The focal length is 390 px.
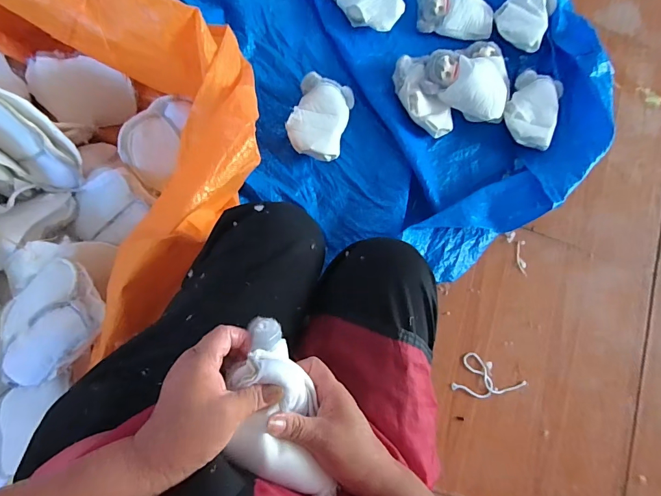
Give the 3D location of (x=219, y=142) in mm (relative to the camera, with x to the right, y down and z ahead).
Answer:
(-164, -155, 571)

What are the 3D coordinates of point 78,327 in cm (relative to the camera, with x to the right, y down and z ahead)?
(-30.8, 9.7, 45.5)

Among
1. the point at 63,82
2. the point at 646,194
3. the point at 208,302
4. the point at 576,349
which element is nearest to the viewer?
the point at 208,302

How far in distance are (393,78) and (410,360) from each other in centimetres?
68.1

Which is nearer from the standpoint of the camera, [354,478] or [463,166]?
[354,478]

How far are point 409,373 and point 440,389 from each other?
45.0cm

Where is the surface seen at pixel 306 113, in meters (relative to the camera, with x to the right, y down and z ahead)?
(-0.051, -0.275, 0.808)

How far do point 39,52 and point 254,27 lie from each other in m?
0.42

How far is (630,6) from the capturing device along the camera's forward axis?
103.7cm

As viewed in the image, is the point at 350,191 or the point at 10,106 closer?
the point at 10,106

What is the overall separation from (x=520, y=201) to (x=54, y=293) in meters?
0.85

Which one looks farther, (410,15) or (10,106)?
(410,15)

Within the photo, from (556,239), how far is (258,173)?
69.8cm

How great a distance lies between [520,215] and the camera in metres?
0.82

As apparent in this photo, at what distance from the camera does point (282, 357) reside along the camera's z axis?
1.199ft

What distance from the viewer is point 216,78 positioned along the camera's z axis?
23.82 inches

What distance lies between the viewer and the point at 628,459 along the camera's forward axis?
2.724 ft

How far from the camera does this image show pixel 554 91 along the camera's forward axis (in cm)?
90.3

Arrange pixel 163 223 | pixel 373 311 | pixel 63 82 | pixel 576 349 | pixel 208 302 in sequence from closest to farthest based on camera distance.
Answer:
pixel 208 302 → pixel 373 311 → pixel 163 223 → pixel 63 82 → pixel 576 349

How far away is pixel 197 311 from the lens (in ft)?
1.29

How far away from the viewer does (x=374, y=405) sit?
400 mm

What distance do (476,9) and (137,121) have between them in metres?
0.79

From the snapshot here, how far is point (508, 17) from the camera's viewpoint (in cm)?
91.9
